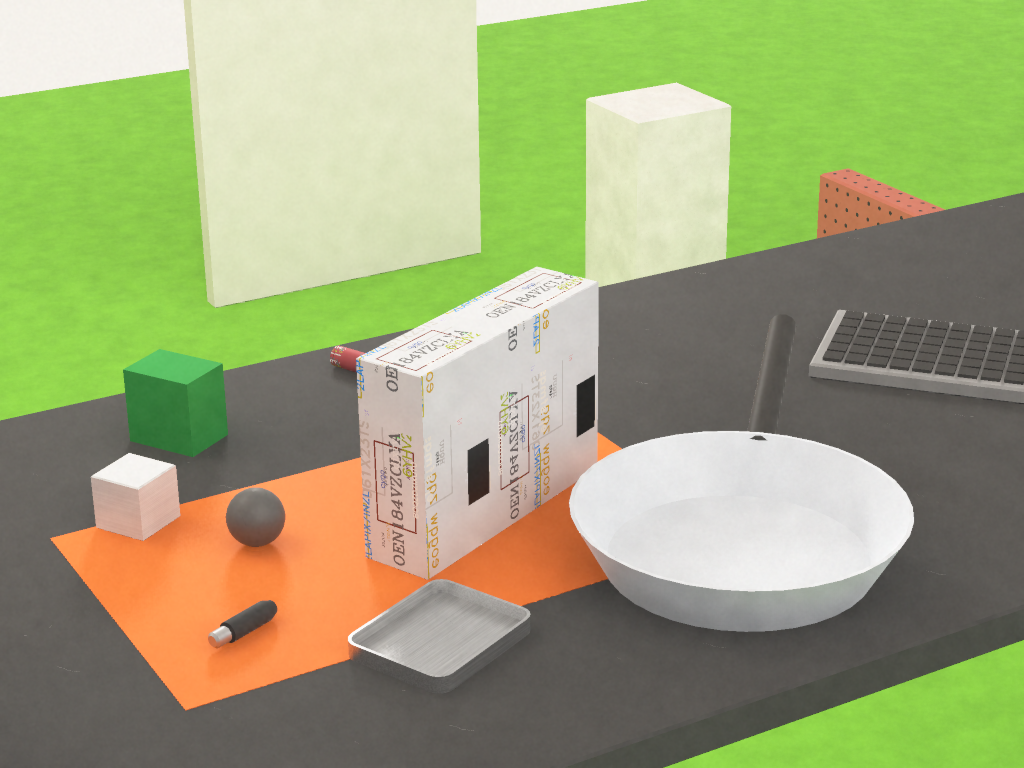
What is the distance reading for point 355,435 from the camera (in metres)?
1.61

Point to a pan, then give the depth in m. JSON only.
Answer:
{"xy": [742, 519], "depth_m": 1.466}

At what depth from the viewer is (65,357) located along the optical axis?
4.12 m

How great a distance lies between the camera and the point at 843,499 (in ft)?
4.80

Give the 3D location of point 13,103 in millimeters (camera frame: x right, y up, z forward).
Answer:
(-1457, 820, 5828)

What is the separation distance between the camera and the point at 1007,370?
167.5 centimetres

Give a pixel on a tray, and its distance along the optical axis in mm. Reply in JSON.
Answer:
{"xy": [439, 635], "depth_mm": 1325}

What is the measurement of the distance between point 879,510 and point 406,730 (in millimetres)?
403

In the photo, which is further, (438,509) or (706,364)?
(706,364)

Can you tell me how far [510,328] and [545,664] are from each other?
0.25m

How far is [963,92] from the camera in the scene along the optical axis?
582.0 centimetres

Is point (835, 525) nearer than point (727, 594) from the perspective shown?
No

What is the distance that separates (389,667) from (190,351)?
2926mm

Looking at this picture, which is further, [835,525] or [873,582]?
[835,525]

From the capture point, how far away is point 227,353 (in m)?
4.13

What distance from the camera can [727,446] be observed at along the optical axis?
1.50m

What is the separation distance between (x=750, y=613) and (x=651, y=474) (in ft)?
0.66

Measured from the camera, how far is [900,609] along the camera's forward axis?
1355 millimetres

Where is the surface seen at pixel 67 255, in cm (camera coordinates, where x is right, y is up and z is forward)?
(-104.0, 30.1, 466.6)
